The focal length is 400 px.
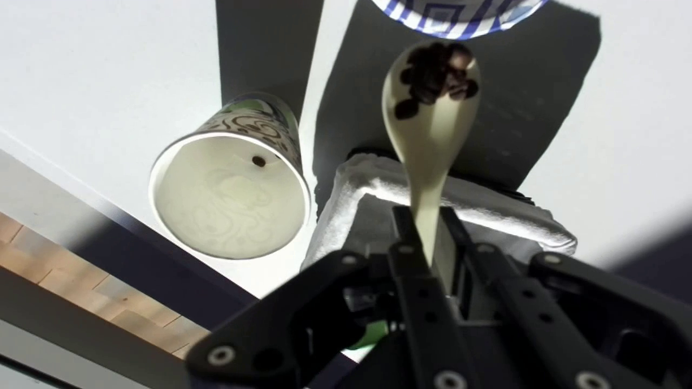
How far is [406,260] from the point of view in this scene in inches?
4.81

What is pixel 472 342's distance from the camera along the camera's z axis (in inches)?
3.54

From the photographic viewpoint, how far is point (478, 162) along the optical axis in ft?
1.112

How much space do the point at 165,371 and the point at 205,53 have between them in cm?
34.3

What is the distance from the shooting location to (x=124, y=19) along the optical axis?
276 millimetres

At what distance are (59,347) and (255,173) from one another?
0.266 meters

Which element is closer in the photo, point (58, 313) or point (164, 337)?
point (58, 313)

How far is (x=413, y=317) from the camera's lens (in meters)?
0.089

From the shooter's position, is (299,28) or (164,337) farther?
(164,337)

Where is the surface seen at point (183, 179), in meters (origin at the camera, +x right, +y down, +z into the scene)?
(-0.102, -0.010, 0.244)

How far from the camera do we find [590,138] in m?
0.330

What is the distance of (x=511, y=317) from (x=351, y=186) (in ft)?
0.547

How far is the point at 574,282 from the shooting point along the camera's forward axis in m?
0.111

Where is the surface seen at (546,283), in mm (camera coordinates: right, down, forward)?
(57, 25, 115)

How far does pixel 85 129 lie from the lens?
31.8 cm

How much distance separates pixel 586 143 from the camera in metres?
0.332

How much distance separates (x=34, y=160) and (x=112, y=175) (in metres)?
0.064

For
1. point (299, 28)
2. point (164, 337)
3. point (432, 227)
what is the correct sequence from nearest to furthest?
point (432, 227)
point (299, 28)
point (164, 337)

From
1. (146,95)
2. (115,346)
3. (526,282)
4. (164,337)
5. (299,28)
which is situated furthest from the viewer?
(164,337)

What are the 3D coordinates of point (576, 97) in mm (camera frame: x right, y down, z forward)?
(178, -78, 311)

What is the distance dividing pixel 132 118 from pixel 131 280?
0.682 meters

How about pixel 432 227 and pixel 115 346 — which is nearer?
pixel 432 227
